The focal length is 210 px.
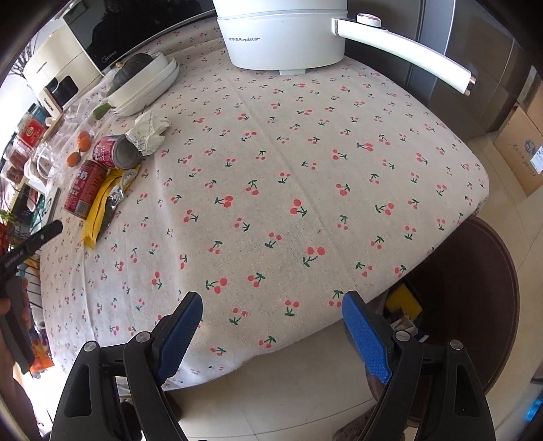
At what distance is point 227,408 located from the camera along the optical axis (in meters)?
0.391

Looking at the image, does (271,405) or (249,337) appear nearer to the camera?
(249,337)

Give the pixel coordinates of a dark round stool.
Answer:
(475, 305)

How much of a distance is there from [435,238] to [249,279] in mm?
164

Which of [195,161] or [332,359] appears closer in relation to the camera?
[195,161]

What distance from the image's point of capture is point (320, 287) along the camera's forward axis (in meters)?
0.145

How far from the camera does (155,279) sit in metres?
0.183

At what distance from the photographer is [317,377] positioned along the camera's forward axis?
39.2cm

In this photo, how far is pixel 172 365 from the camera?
0.067 metres

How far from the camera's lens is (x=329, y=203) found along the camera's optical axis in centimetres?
16.9

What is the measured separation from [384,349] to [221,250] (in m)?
0.138

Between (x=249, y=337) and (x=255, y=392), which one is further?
(x=255, y=392)

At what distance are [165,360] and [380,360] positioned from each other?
0.273 ft

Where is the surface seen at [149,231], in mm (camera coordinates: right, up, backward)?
(-136, 8, -202)

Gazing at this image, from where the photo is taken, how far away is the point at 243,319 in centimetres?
14.5

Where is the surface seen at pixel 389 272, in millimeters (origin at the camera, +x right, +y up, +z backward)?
(89, -26, -142)

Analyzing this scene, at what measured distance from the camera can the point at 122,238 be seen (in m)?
0.207

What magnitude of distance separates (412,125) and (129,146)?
37.4 centimetres
